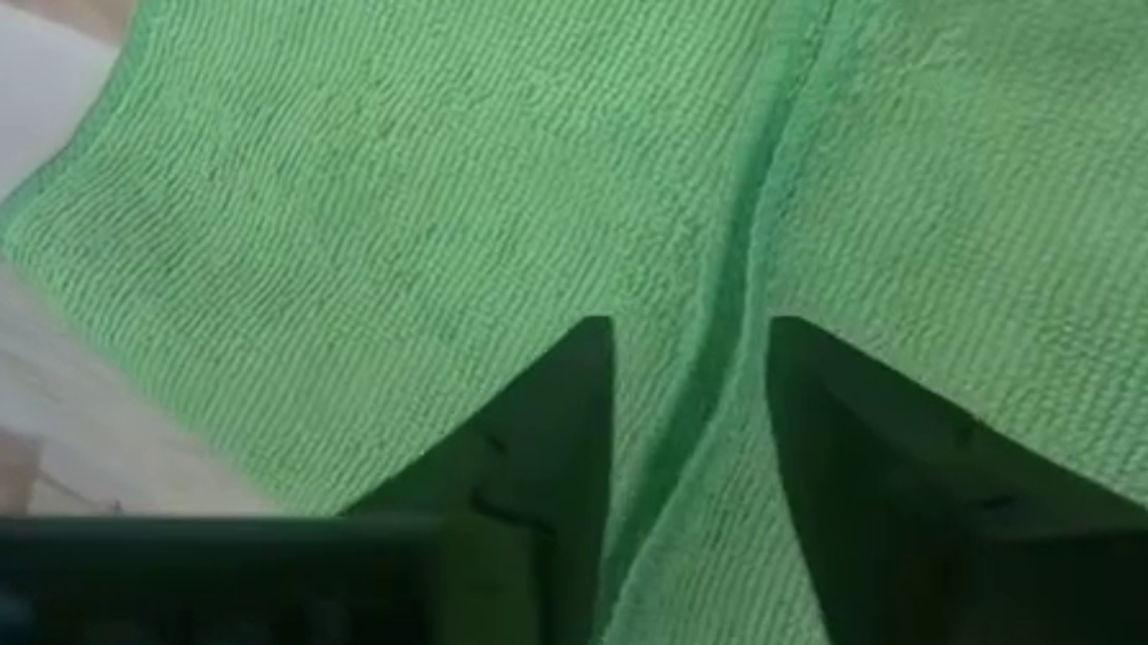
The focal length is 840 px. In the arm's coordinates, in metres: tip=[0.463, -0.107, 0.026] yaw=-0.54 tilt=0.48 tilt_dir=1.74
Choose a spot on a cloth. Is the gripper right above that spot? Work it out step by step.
Cloth: at (776, 122)
Spot straight below the gripper: (736, 315)
Offset right in the image ≈ 0.006 m
Offset up in the image ≈ 0.033 m
Image right, in the arm's axes = (cos(yaw), sin(yaw)) = (cos(-0.54), sin(-0.54)) = (0.858, -0.514)
Image up, in the arm's axes = (-sin(yaw), cos(yaw)) = (0.514, 0.858)
Move = offset right × image right + offset up × image up = 0.006 × (0.858, -0.514) + 0.033 × (0.514, 0.858) = (0.022, 0.025) m
Goal = tip + move = (0.463, -0.107) + (0.022, 0.025) = (0.485, -0.082) m
Distance to move = √(0.022² + 0.025²) = 0.033 m
Lined up (within 0.02 m)? 0.033 ≥ 0.02, so no
